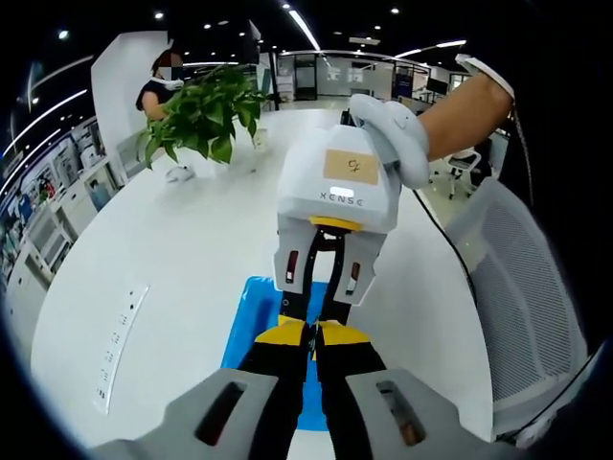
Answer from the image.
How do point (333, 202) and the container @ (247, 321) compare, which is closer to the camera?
The closer one is point (333, 202).
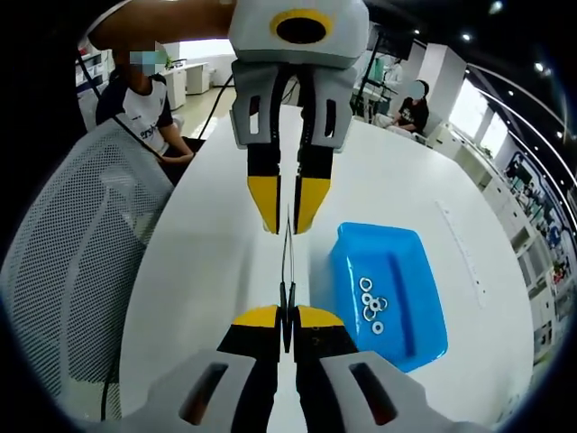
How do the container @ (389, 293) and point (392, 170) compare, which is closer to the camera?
The closer one is the container @ (389, 293).
